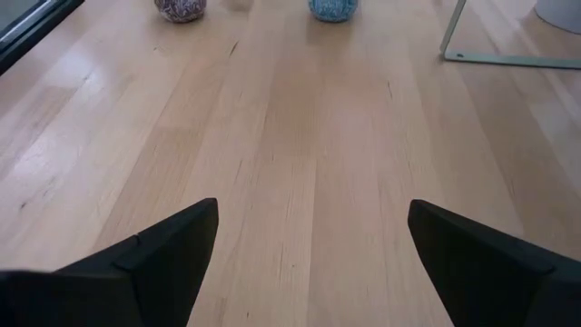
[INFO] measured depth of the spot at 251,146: 24 cm.
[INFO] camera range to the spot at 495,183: 21 cm.
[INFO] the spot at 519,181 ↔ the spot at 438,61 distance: 15 cm.
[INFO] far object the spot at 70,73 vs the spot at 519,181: The spot at 70,73.
